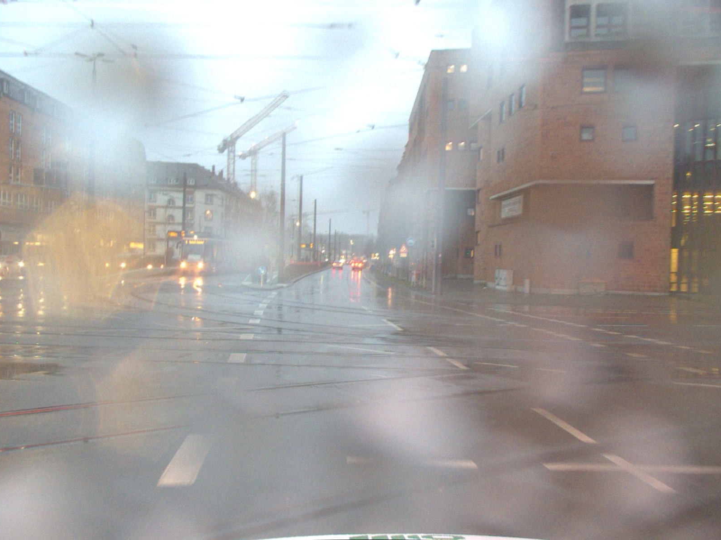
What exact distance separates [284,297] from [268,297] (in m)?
0.80

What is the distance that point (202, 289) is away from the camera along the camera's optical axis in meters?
36.1

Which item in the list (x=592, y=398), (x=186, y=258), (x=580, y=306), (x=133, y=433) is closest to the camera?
(x=133, y=433)

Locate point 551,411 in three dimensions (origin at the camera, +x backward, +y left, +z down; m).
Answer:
(-7.83, -2.06, 1.45)

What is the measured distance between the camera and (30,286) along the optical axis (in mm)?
38980

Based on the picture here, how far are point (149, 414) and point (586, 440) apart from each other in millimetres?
4310

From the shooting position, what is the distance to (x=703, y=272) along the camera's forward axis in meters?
41.6

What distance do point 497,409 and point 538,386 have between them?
1814 millimetres

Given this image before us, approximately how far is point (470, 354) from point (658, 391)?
380 cm

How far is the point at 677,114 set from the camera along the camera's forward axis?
1673 inches

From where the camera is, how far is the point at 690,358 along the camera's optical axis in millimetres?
12631

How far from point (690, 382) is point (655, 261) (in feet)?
114

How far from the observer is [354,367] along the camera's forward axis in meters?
11.1

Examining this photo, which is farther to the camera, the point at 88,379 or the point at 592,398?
the point at 88,379

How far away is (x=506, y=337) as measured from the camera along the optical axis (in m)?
15.8

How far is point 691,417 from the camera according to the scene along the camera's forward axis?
768 centimetres

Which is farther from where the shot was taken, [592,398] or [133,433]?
[592,398]

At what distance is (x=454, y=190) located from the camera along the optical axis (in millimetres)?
71092

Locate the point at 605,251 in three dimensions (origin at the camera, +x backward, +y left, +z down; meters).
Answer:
(-43.05, -14.57, -1.05)

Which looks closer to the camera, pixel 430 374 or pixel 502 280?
pixel 430 374

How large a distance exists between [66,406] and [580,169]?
130 ft

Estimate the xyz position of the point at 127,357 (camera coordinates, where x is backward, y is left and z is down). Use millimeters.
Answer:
(-11511, 3669, 1316)

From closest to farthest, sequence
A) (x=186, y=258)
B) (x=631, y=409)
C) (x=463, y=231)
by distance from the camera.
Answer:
(x=631, y=409) < (x=186, y=258) < (x=463, y=231)
